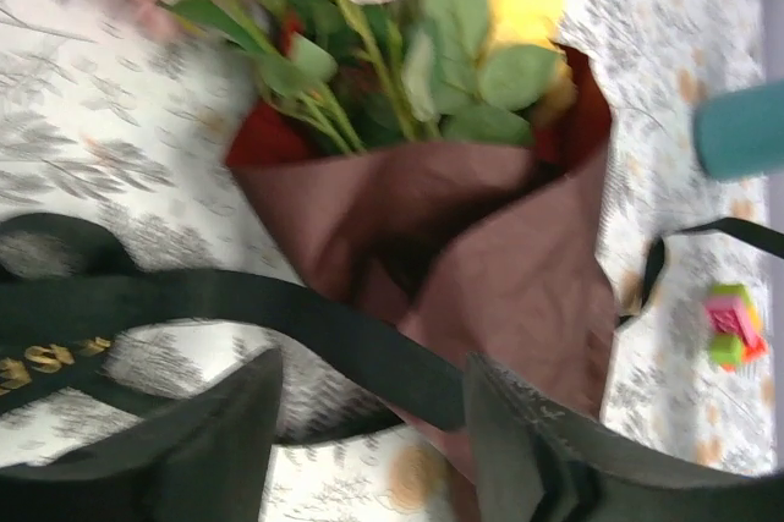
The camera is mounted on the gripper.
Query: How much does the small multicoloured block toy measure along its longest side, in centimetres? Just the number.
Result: 8.7
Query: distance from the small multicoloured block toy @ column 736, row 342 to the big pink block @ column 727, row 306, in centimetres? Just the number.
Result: 4.3
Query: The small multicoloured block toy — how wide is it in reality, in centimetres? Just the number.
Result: 5.0
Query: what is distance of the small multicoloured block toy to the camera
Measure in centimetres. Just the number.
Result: 56.8
